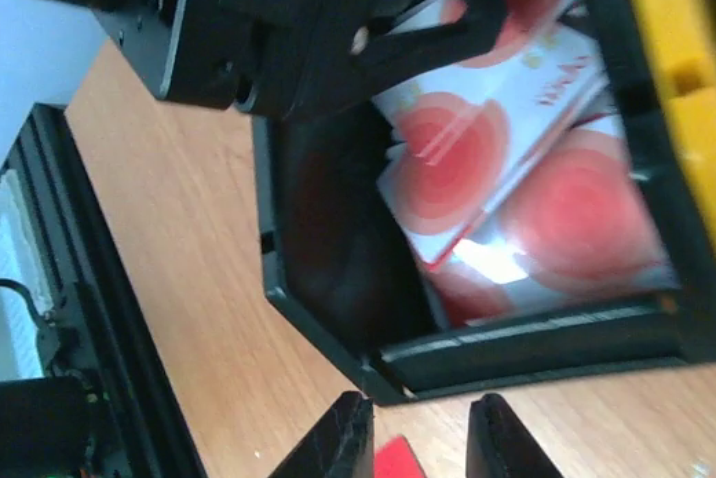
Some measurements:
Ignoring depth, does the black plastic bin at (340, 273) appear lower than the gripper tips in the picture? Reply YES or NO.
NO
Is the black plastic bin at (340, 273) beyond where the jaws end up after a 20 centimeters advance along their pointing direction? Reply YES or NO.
NO
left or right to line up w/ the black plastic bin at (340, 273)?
left
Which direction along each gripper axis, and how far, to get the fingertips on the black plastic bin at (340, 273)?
left: 2.8 centimeters, down: 2.3 centimeters and forward: 8.3 centimeters
